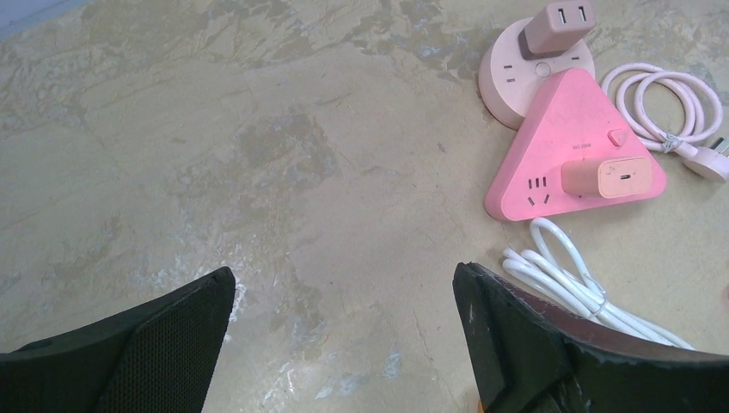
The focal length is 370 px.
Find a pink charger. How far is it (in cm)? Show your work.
Pixel: (578, 165)
Edges: (555, 74), (578, 210)
Span in pixels = sqrt((578 - 555)**2 + (210 - 74)**2) = 138 px
Actual span ~ 11.3 cm
Distance from the camera = focal length * actual span / span in pixels = 370 * 11.3 / 138 = 30.3 cm
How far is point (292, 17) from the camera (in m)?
0.38
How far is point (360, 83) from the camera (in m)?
0.36
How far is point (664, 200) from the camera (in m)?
0.34
